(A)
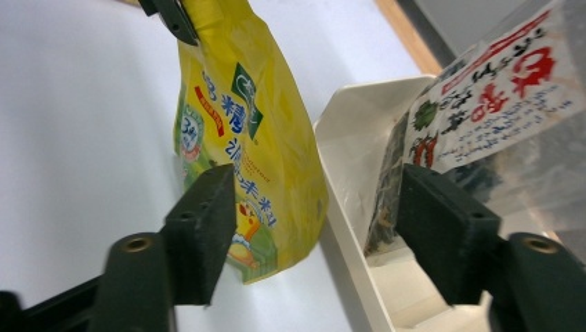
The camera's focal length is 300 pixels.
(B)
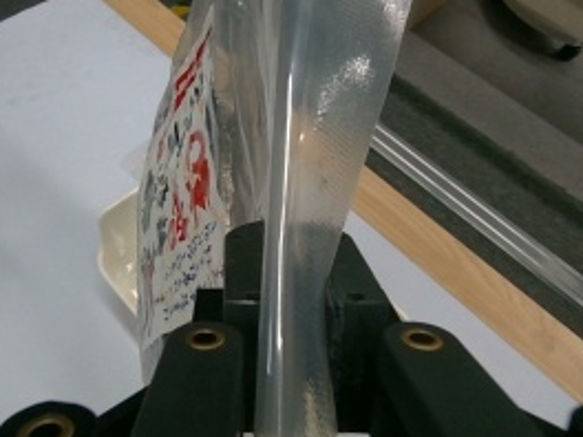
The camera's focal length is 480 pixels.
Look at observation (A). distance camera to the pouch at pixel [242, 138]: 15.2cm.
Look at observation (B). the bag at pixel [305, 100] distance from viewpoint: 9.3cm.
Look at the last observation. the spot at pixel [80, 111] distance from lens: 51.1cm.
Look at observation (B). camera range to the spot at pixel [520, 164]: 142.1cm.
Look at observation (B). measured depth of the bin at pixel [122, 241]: 39.6cm.
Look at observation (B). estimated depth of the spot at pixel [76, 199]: 45.7cm.
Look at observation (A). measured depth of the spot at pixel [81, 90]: 29.2cm.
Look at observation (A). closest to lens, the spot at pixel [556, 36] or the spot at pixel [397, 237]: The spot at pixel [556, 36].
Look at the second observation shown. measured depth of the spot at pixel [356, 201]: 53.9cm.
